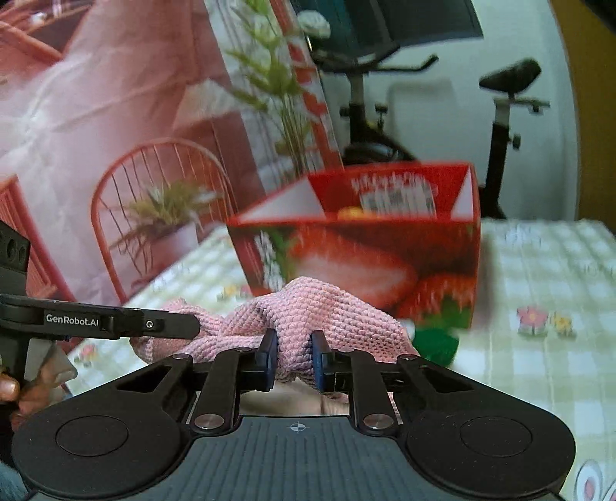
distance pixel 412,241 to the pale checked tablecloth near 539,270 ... 241 millimetres
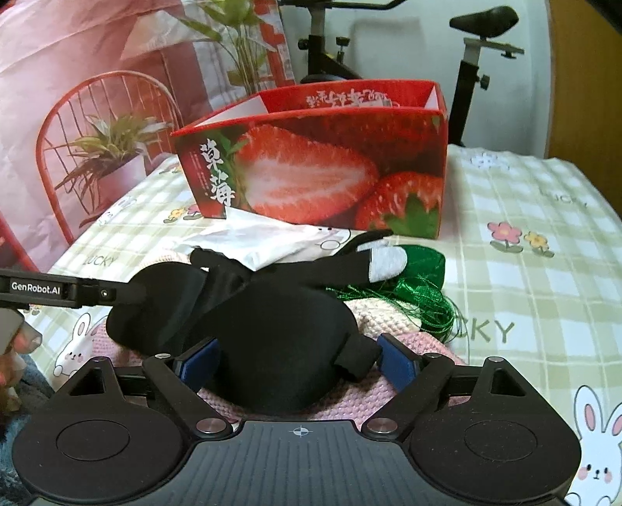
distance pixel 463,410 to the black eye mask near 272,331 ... 106 millimetres
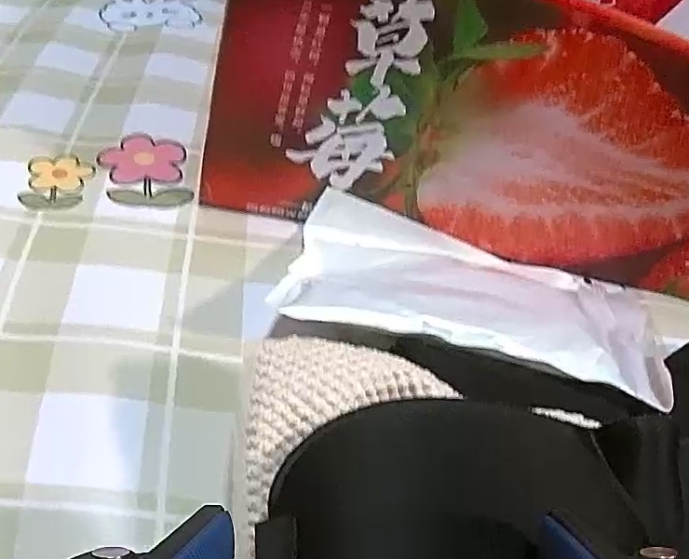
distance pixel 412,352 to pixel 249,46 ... 130 millimetres
